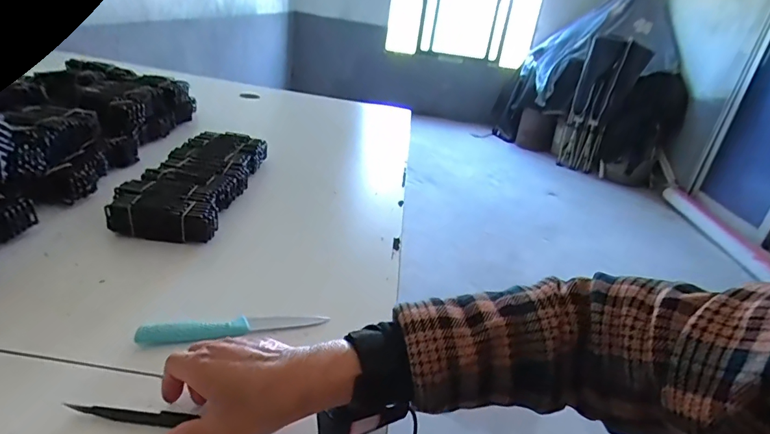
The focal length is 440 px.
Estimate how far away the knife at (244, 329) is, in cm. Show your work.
Opposite edges: (134, 336), (329, 320)
True span parallel to the image plane ≈ 19.7 cm
Span in the image = √((329 − 134)² + (336 − 320)²) = 196 px
Distance = focal length × true span ÷ span in the image = 440 × 19.7 ÷ 196 = 44.2 cm
